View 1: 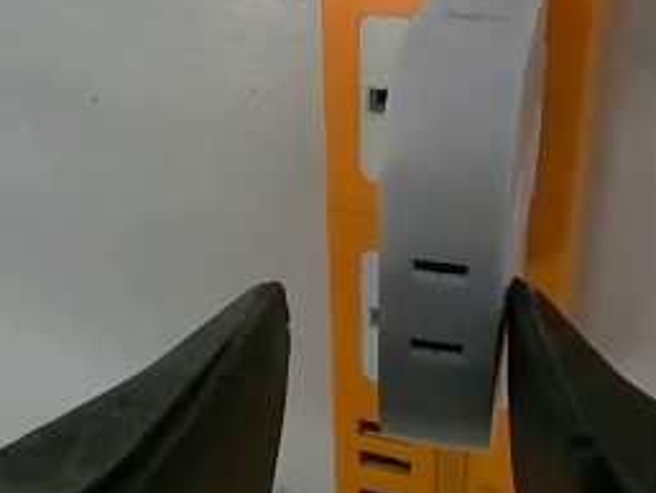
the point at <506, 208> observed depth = 0.133 metres
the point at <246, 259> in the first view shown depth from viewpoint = 0.257 metres
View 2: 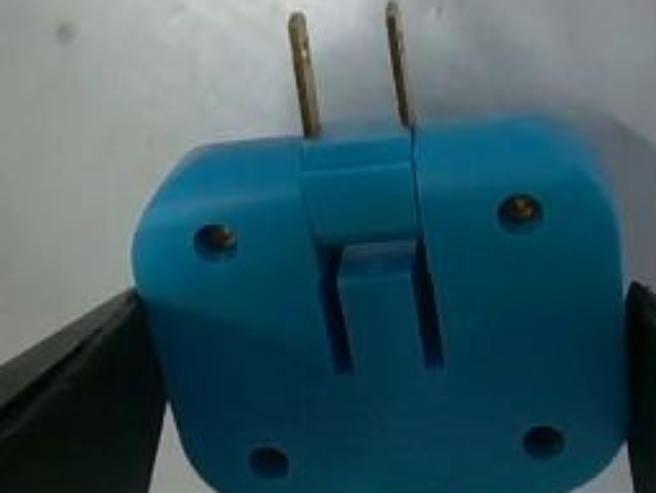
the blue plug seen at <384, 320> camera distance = 0.133 metres
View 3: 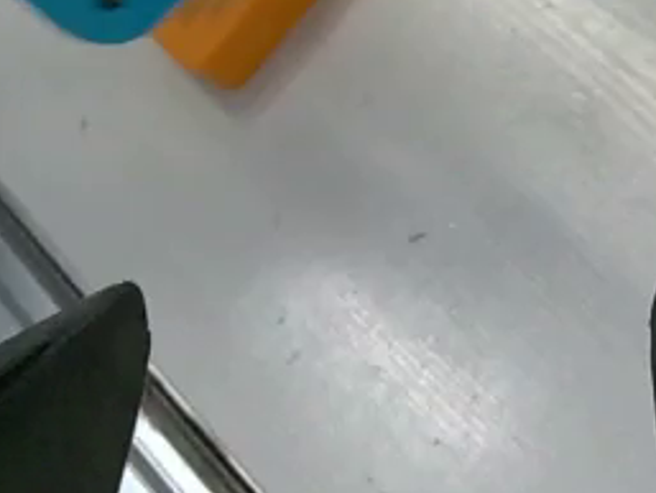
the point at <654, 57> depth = 0.340 metres
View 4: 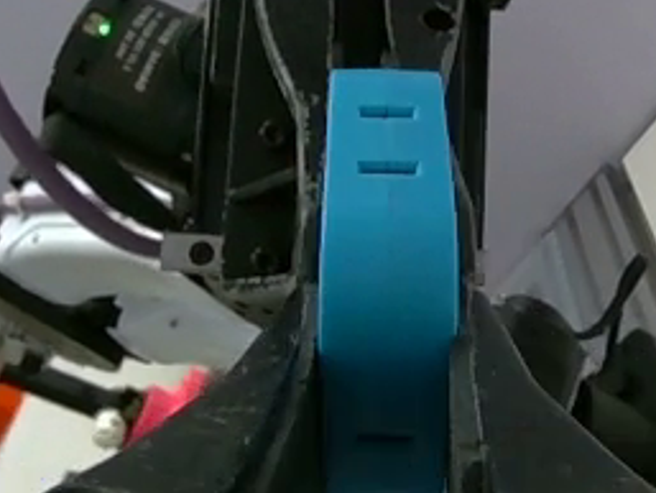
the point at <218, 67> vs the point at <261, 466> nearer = The point at <261, 466>
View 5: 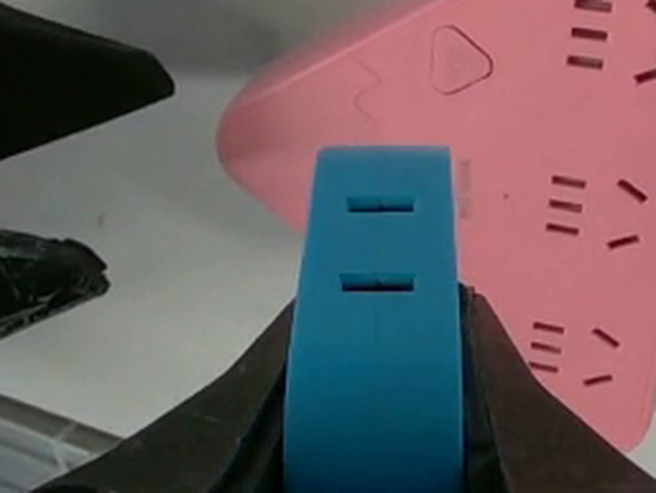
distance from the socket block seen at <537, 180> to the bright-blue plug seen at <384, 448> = 0.141 metres
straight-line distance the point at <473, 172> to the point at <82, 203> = 0.190 metres
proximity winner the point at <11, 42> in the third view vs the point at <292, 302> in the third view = The point at <292, 302> in the third view
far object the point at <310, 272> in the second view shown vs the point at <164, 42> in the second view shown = The point at <164, 42> in the second view shown
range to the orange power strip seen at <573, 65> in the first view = 0.164 metres
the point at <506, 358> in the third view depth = 0.350 metres
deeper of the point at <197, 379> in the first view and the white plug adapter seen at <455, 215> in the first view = The white plug adapter seen at <455, 215> in the first view
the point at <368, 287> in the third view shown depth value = 0.375 metres
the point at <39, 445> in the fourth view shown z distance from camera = 2.672 metres
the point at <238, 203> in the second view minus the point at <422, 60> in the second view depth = -0.028 metres
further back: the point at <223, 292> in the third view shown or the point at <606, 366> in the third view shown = The point at <223, 292> in the third view shown
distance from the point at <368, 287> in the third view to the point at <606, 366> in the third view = 0.092 metres
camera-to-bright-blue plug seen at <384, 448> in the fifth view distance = 0.093 metres
